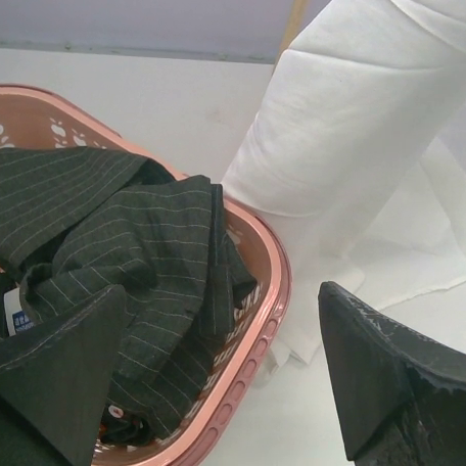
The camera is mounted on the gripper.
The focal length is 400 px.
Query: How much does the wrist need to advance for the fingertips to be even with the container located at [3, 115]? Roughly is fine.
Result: About 20 cm
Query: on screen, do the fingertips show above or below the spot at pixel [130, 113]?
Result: Below
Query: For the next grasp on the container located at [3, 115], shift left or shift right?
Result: Left
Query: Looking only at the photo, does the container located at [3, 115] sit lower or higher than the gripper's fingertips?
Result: Higher
